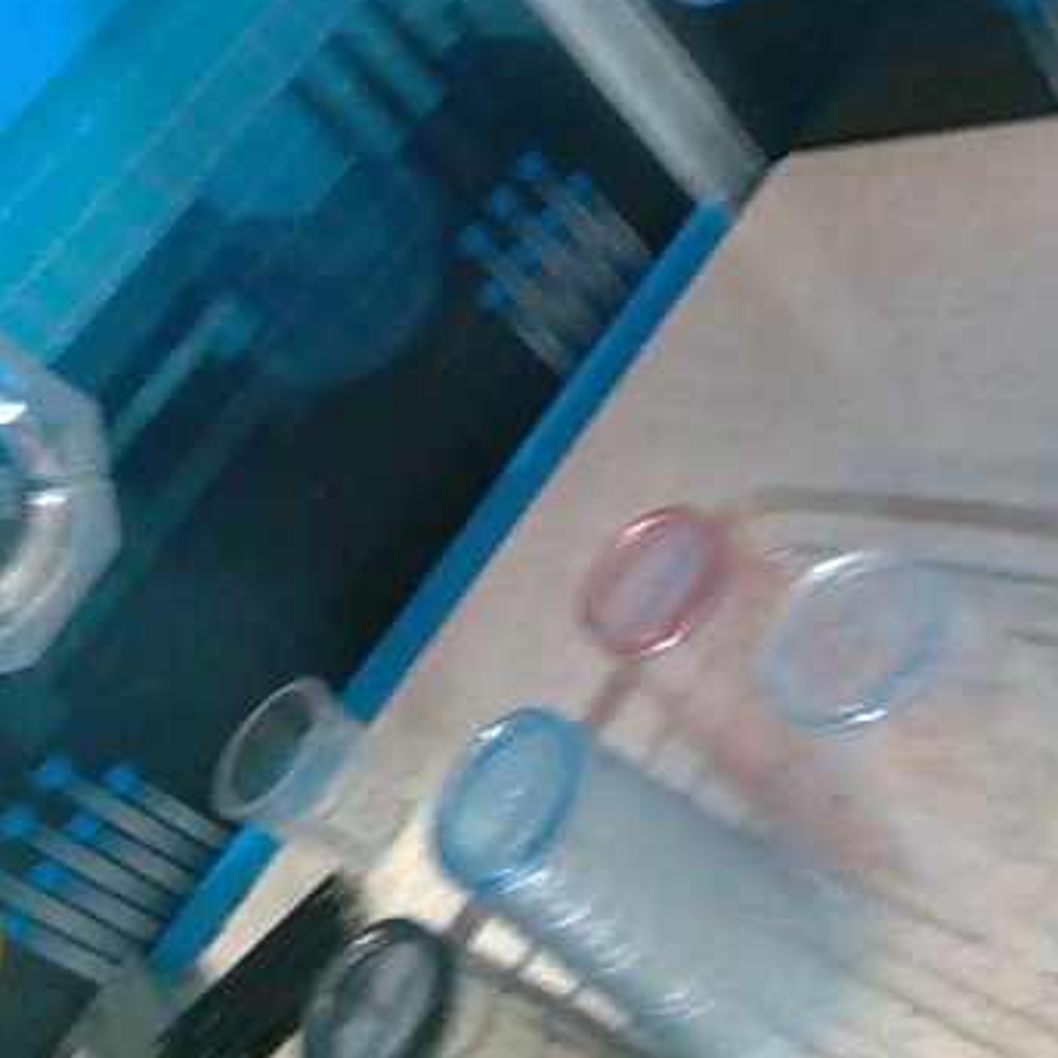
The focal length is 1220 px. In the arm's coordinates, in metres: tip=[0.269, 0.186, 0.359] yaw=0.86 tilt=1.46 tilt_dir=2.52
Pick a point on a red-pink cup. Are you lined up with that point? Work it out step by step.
Red-pink cup: at (654, 580)
Spot straight below the gripper: below the image
Offset right in the image ~ -0.097 m
Offset up in the image ~ 0.265 m
Image right, in the arm's axes = (cos(yaw), sin(yaw)) = (cos(0.86), sin(0.86)) = (0.652, 0.758)
Image up, in the arm's axes = (-sin(yaw), cos(yaw)) = (-0.758, 0.652)
Move = offset right * image right + offset up * image up = -0.097 * (0.652, 0.758) + 0.265 * (-0.758, 0.652) = (-0.264, 0.099) m
Target = tip + move = (0.269, 0.186) + (-0.264, 0.099) = (0.005, 0.285) m
Distance to move = sqrt((-0.264)**2 + 0.099**2) = 0.282 m
Lined up (within 0.02 m)? 0.282 >= 0.02, so no
